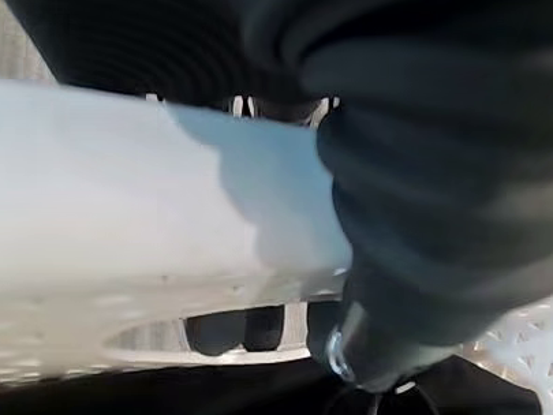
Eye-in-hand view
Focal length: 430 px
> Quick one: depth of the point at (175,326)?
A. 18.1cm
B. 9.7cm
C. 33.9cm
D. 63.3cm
B.
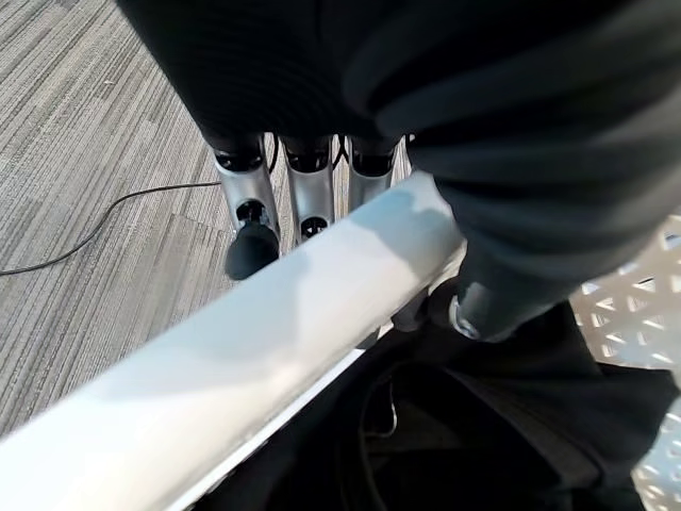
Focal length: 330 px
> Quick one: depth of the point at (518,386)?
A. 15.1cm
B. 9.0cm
A.
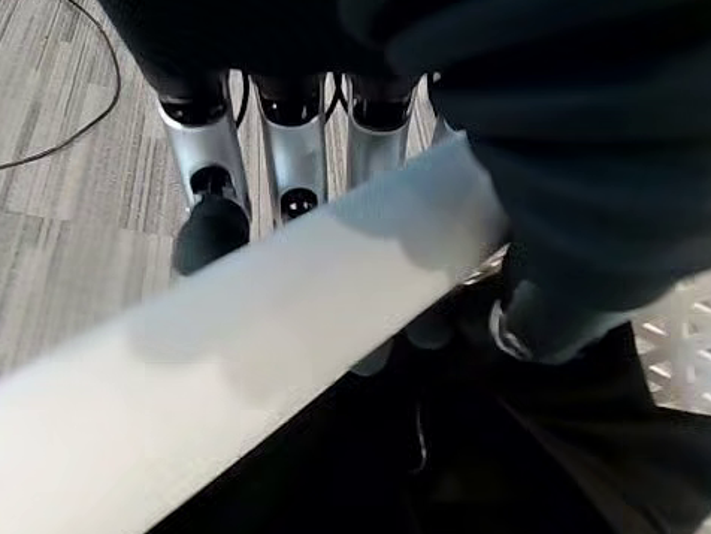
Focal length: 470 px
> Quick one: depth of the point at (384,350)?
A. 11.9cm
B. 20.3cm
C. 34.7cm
A.
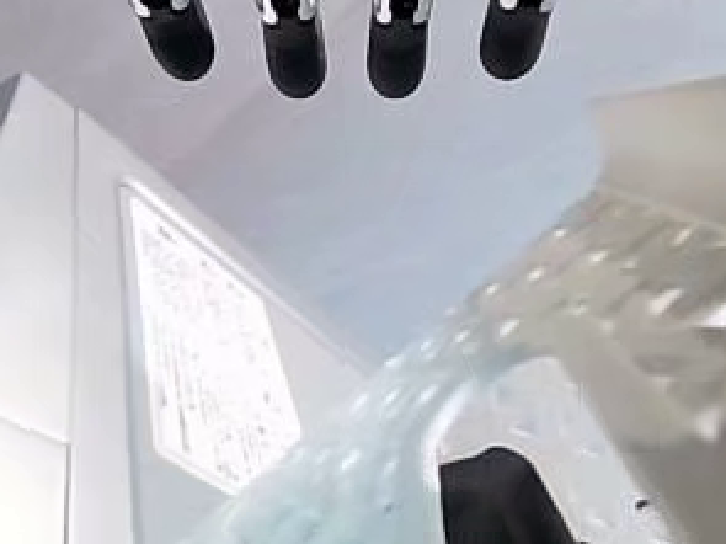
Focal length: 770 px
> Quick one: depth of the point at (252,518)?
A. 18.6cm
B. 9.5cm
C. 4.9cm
B.
